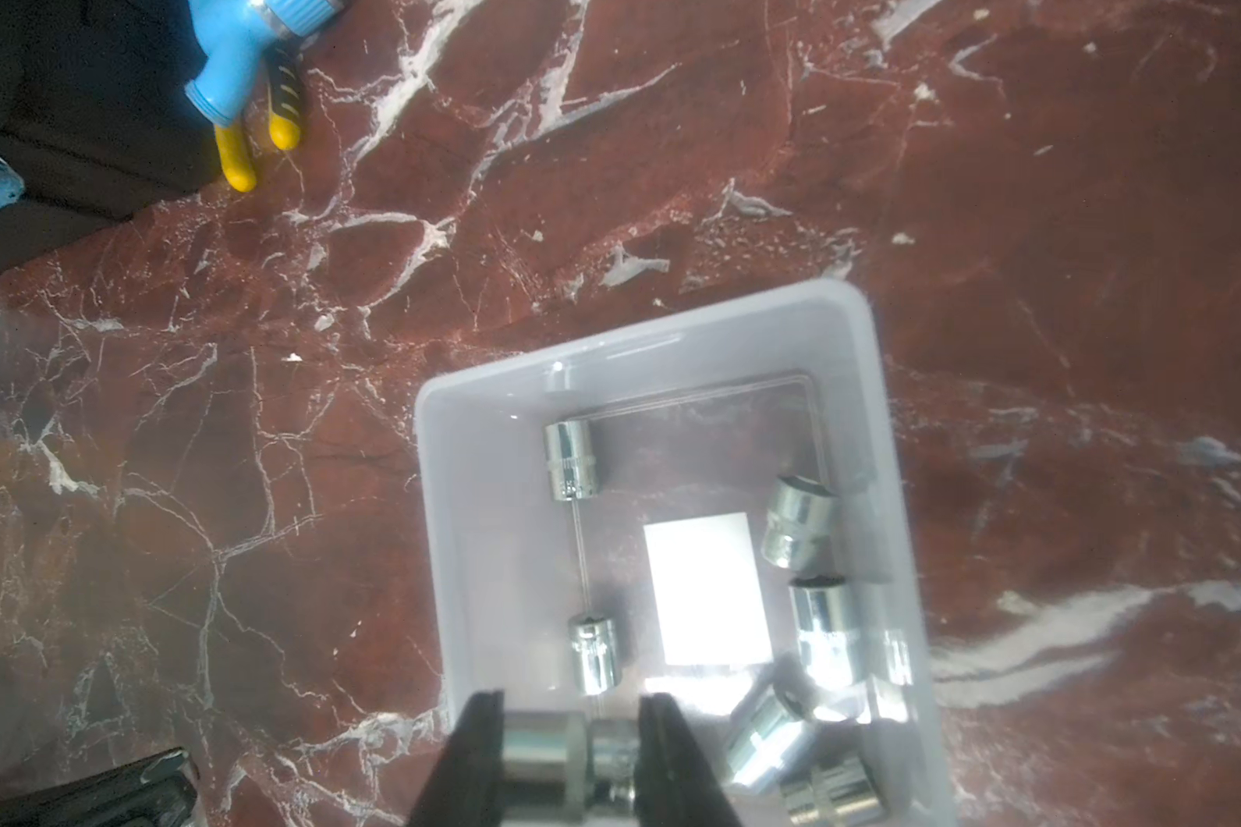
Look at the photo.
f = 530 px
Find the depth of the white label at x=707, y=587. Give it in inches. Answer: Around 7.1 in
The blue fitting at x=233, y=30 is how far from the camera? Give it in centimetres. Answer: Around 23.7 cm
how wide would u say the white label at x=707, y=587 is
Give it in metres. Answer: Around 0.035 m
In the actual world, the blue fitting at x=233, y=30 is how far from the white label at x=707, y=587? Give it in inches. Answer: Around 11.8 in
